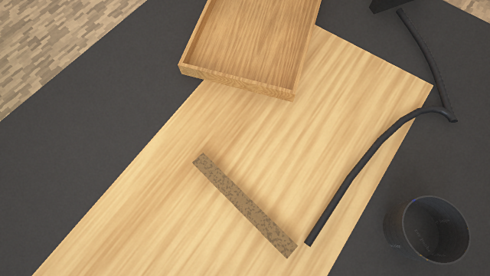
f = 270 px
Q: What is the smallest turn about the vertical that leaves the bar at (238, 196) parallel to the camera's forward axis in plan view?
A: 41 degrees
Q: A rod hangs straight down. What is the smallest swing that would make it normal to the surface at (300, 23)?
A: 0 degrees
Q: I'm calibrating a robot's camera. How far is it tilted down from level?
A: 69 degrees
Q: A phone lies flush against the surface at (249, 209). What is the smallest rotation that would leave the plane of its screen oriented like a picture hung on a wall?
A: 90 degrees
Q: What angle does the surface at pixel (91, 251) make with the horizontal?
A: 0 degrees
